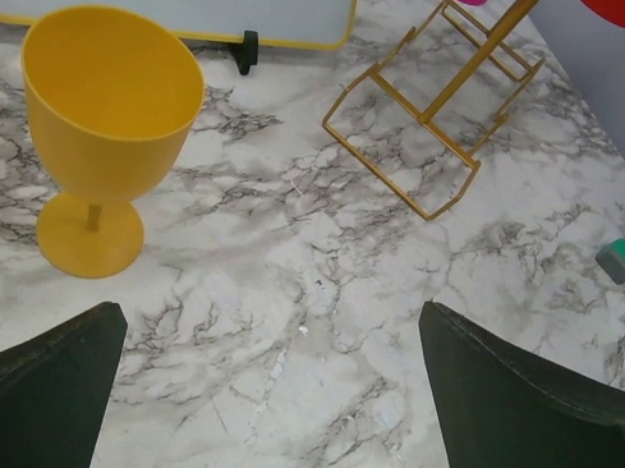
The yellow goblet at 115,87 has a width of 7.5 centimetres.
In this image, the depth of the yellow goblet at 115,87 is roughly 28.4 centimetres.
